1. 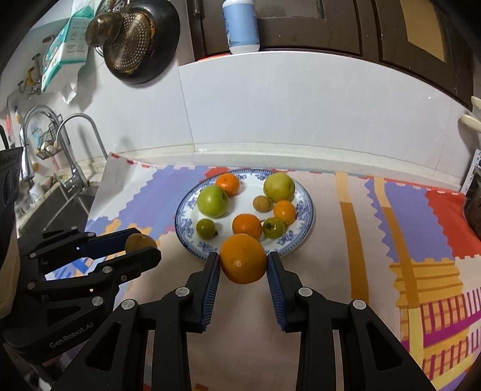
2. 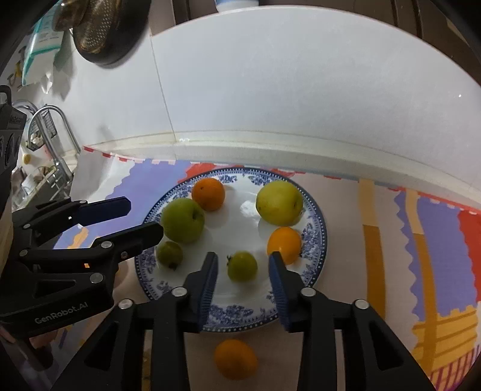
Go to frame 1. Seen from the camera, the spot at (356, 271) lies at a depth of 19 cm.
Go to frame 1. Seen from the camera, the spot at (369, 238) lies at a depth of 22 cm.
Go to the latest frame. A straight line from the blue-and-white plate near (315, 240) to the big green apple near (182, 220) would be 13 cm long.
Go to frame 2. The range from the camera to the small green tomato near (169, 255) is 17 cm.
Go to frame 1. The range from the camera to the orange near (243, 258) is 11 cm.
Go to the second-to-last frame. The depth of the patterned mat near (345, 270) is 19 cm.
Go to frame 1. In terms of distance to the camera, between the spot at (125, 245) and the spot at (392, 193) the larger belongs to the spot at (392, 193).
